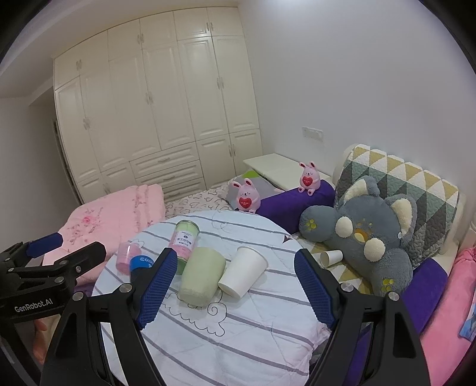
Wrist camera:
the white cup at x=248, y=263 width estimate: 0.06 meters
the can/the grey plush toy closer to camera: The can
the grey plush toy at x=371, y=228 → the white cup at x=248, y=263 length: 0.56 meters
